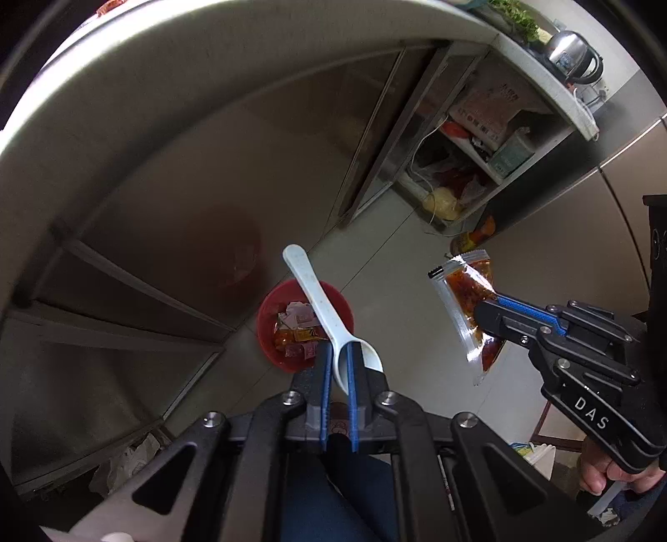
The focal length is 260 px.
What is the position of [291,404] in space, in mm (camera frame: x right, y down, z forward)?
(-15, 41, 77)

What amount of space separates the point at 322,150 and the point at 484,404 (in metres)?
1.048

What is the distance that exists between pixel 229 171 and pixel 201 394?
0.706 metres

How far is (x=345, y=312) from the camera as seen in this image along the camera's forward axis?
572 millimetres

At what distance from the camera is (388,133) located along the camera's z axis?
45.7 centimetres

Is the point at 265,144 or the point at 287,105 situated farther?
the point at 265,144

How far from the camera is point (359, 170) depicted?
1.700ft

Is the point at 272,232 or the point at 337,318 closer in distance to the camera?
the point at 337,318

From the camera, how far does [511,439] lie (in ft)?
2.620

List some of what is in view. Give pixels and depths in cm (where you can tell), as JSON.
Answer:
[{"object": "white plastic spoon", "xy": [316, 300], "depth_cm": 13.7}, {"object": "packet", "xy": [468, 304], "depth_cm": 12.7}, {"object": "red bin", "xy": [271, 329]}]

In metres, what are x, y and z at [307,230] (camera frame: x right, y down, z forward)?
(-0.066, -0.115, 0.567)

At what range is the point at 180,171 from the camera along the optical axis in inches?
5.30

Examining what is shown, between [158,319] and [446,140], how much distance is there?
109.4cm

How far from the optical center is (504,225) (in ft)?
2.264

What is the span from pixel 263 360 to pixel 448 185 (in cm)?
88.3

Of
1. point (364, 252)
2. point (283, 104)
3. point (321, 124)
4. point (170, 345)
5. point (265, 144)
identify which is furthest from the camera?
point (364, 252)

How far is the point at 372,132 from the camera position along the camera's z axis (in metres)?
0.384

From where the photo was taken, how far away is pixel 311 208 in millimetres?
459
